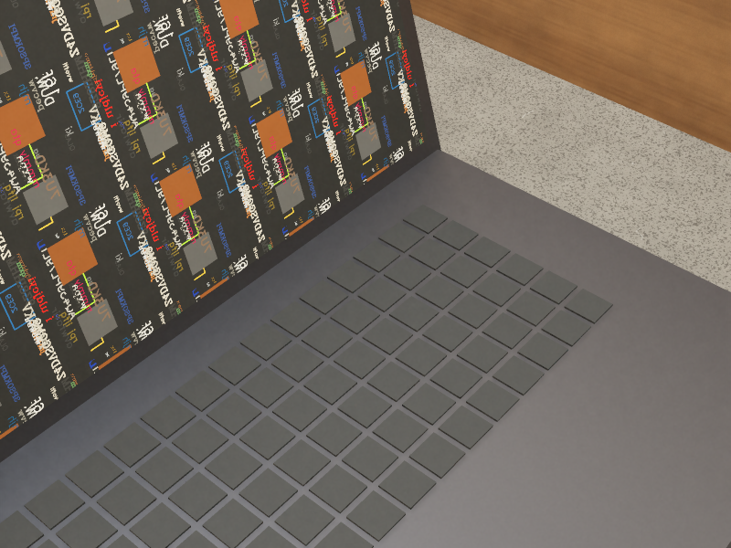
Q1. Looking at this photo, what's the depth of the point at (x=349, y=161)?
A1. Around 52.8 centimeters.

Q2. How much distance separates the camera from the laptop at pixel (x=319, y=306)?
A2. Depth: 48.4 centimeters.

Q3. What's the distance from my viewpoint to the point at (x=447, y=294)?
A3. Somewhere near 49.1 centimeters.

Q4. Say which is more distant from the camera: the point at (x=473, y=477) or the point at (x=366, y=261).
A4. The point at (x=366, y=261), I'd say.

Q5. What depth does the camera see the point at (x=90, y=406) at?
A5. 43.9 centimeters, roughly.

